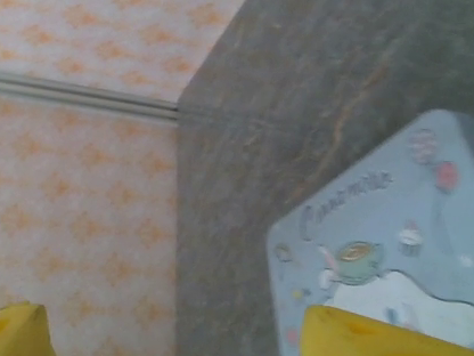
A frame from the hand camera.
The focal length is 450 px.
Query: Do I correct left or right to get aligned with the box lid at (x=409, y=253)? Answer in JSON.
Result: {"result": "right"}
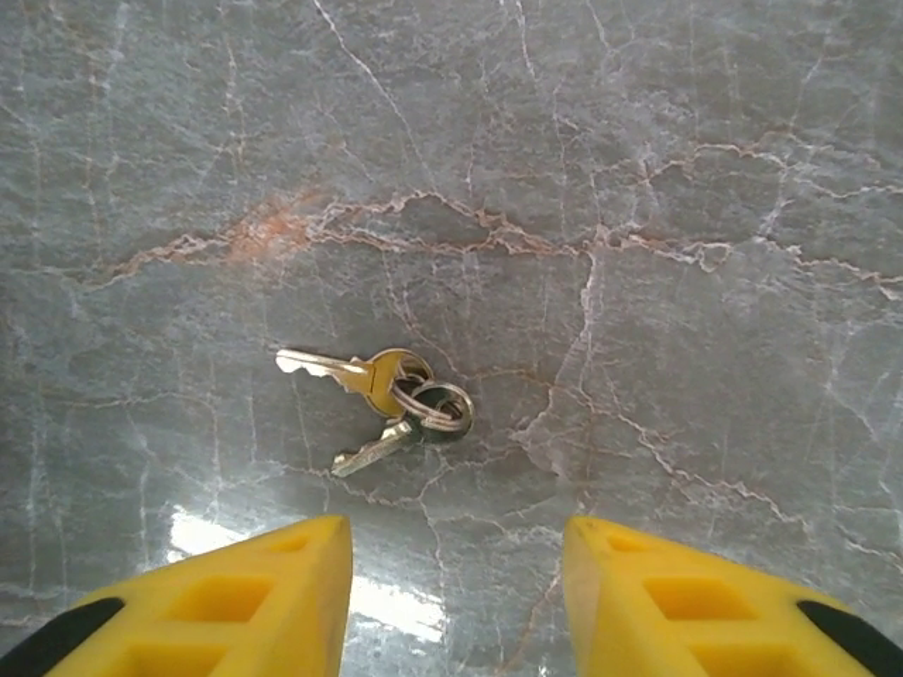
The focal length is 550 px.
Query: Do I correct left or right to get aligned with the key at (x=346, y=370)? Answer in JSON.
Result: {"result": "left"}
